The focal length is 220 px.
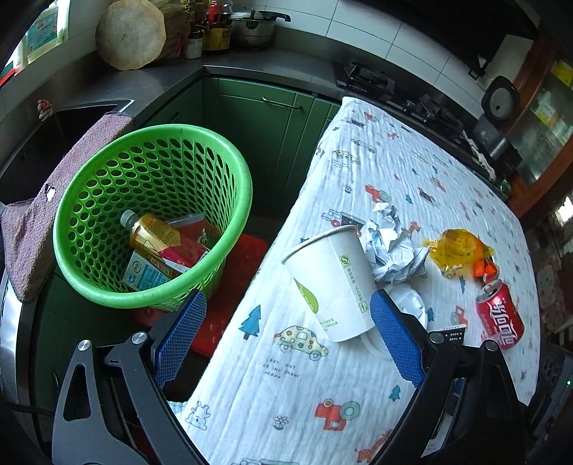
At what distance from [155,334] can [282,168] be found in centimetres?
86.4

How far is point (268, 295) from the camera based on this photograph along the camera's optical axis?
0.198 m

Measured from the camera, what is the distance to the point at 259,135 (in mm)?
756

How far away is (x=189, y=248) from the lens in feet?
0.969

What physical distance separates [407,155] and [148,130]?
0.500 meters

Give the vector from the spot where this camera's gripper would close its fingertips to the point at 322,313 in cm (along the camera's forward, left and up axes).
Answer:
(3.4, -2.7, -3.1)

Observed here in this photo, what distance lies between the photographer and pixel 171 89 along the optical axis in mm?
411

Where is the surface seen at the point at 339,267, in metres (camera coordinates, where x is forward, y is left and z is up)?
(0.163, -0.039, -0.027)

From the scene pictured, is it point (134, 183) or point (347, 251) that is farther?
point (134, 183)

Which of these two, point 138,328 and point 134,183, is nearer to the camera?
point 134,183

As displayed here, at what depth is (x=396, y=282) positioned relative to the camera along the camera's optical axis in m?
0.204

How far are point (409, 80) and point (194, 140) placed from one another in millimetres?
1194

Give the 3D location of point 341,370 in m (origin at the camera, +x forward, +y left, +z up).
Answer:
(0.172, -0.049, -0.129)

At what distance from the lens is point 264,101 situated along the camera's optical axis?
2.075ft

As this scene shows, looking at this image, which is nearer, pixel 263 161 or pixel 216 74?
pixel 216 74

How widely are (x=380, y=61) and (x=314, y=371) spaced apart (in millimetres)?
1277

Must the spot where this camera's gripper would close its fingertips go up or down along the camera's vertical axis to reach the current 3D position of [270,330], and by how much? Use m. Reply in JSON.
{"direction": "down", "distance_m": 0.053}

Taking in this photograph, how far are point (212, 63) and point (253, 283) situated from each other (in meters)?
0.716

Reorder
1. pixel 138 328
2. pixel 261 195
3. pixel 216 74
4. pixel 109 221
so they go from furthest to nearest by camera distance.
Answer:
pixel 261 195 → pixel 216 74 → pixel 138 328 → pixel 109 221

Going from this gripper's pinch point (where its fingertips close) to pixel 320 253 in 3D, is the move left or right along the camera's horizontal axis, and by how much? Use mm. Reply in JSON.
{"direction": "right", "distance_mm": 24}

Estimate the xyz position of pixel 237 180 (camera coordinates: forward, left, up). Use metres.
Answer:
(0.255, 0.061, 0.061)

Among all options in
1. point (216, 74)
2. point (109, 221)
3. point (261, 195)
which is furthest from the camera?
point (261, 195)

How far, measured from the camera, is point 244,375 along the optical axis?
0.507ft

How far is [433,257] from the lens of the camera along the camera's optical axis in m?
0.266

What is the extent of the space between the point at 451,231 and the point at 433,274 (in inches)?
2.55

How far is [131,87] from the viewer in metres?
0.389

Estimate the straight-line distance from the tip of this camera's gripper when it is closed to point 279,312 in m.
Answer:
0.073
